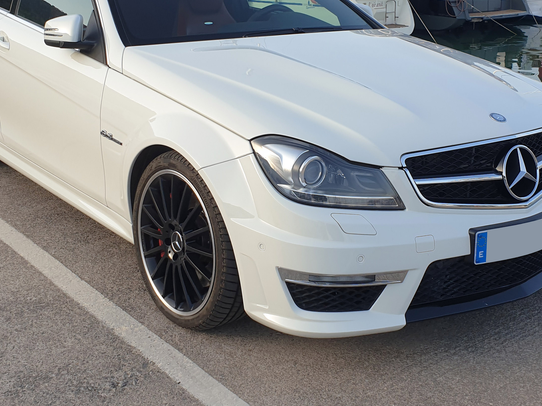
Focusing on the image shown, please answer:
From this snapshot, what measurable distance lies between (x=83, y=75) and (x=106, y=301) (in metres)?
1.10

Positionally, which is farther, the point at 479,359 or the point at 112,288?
the point at 112,288

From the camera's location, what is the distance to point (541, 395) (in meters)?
2.97

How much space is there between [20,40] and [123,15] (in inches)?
35.6

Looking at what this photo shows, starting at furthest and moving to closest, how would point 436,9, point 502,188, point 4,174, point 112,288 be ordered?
point 436,9, point 4,174, point 112,288, point 502,188

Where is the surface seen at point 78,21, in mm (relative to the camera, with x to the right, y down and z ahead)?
(-927, -876, 3748)

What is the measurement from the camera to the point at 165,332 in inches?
135

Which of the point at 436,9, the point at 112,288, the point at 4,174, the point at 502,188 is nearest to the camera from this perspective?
the point at 502,188

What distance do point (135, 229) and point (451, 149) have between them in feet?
4.95

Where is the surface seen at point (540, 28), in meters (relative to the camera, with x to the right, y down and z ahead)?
(7.01, -4.55, 20.19)

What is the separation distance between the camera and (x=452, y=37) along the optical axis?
18999 mm

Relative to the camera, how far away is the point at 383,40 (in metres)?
4.14

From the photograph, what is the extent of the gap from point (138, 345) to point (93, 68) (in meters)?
1.36

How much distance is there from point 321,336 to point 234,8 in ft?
6.80

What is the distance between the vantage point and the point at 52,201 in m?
5.04

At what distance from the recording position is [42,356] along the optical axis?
3240 mm

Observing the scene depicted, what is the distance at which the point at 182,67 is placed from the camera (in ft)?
11.3

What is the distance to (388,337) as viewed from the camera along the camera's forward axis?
3402 mm

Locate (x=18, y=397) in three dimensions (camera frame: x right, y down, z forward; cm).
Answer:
(-93, 72, 296)

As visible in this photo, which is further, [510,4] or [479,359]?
[510,4]

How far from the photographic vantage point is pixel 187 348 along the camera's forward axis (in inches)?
129

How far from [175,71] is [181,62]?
11 centimetres

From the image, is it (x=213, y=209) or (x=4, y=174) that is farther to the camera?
(x=4, y=174)
